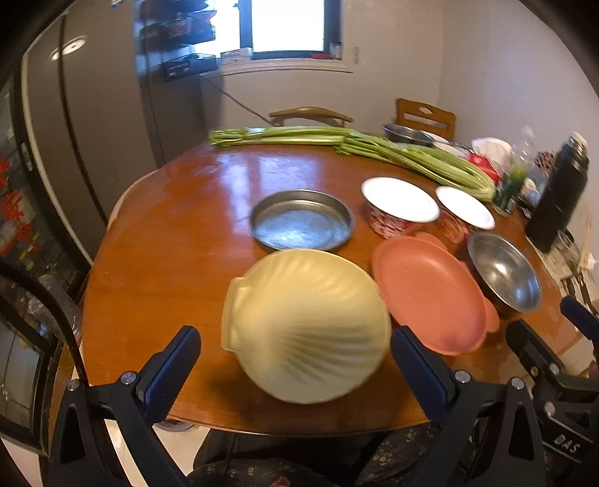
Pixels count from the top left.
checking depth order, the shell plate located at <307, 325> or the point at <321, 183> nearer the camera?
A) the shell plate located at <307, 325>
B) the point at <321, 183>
A
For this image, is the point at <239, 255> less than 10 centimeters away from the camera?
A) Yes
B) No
B
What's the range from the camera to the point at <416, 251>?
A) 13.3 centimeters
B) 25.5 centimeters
B
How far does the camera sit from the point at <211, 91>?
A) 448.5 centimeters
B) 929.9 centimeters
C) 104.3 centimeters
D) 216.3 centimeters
C
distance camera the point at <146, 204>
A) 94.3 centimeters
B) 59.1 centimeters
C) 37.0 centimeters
C
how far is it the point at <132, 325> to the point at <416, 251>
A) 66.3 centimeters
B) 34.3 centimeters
B
